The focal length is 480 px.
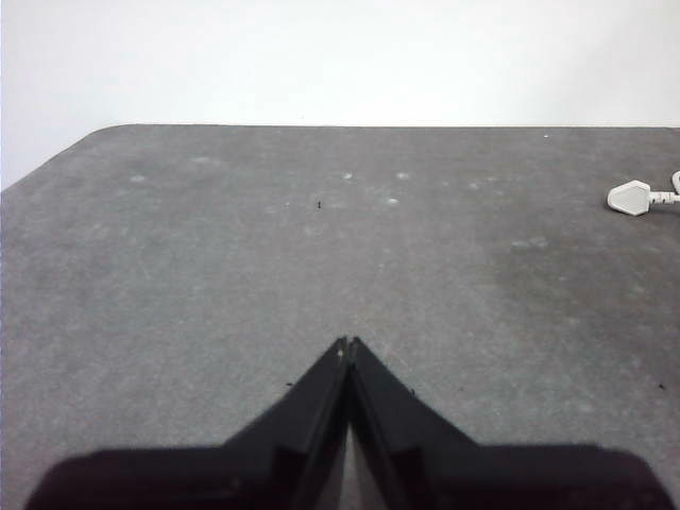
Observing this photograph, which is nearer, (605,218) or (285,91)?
(605,218)

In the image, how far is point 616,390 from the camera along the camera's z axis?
280 millimetres

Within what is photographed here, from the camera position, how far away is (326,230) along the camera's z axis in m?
0.440

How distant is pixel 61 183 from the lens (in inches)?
20.76

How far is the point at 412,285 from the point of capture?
0.365m

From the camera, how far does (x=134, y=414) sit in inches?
10.21

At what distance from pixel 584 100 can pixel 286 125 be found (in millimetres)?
438

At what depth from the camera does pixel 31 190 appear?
1.672 ft

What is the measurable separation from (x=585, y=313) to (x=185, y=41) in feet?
1.985

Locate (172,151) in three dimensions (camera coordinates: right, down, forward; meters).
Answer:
(-0.225, -0.134, 0.620)

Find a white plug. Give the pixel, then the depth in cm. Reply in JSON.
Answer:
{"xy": [629, 197], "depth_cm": 46.9}

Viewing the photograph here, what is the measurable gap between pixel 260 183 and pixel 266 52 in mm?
244

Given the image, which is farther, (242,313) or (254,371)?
(242,313)

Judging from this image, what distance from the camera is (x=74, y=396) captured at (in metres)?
0.270

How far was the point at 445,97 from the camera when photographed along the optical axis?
70.3cm

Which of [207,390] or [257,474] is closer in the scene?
[257,474]

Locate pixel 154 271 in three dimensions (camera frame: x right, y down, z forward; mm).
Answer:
(-151, 12, 378)

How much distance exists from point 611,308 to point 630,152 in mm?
371
